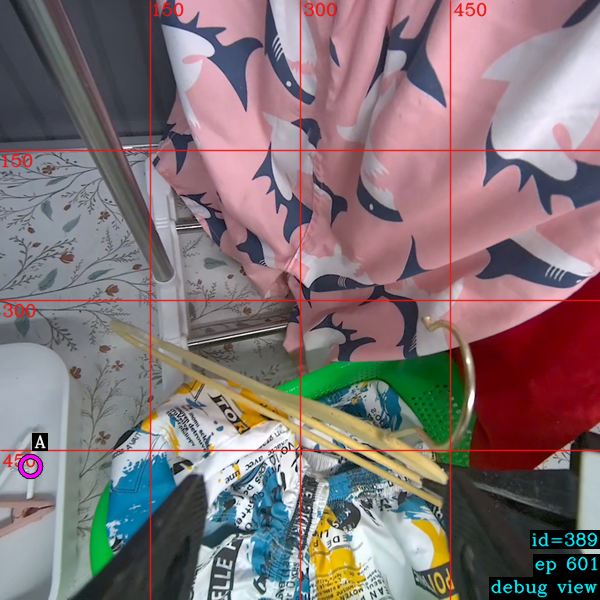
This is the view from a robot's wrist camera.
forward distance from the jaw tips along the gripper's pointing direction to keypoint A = 16.5 cm
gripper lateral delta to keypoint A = Left 29.0 cm
